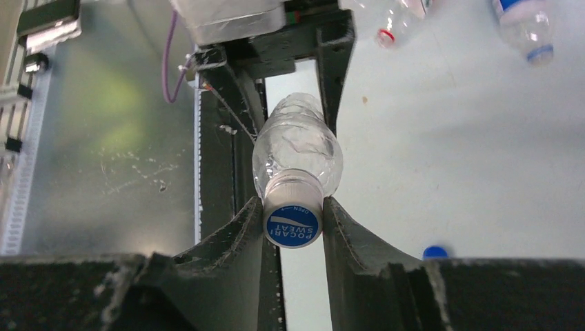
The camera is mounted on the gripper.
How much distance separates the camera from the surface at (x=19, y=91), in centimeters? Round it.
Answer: 61
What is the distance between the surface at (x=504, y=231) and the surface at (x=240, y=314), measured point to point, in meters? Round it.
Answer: 0.44
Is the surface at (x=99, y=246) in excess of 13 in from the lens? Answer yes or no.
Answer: yes
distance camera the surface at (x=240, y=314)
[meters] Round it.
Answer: 0.09
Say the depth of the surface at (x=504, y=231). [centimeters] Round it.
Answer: 40
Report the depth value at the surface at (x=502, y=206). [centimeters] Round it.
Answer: 41
